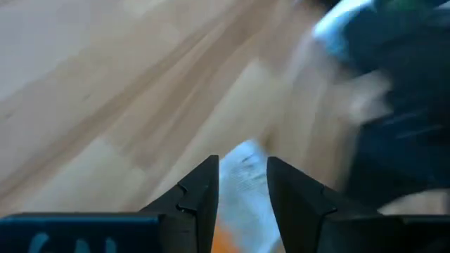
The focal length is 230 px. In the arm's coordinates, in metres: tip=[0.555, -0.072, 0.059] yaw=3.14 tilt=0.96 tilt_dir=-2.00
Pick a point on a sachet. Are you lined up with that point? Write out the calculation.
Sachet: pixel (242, 184)
Spot straight below the gripper: (210, 186)
Gap right in the picture: about 0.023 m
Gap up in the picture: about 0.004 m
Picture right, in the arm's axes = (cos(yaw), sin(yaw)) = (cos(3.14), sin(3.14)) = (-1.000, 0.002)
Picture up, in the arm's axes = (-sin(yaw), cos(yaw)) = (-0.002, -1.000)
Move = gap right * picture right + gap up * picture up = 0.023 * (-1.000, 0.002) + 0.004 * (-0.002, -1.000) = (-0.023, -0.004) m
New position = tip + move = (0.555, -0.072) + (-0.023, -0.004) = (0.532, -0.076) m
Length of the move = sqrt((-0.023)^2 + (-0.004)^2) = 0.023 m
Lined up (within 0.02 m)? 0.023 >= 0.02, so no
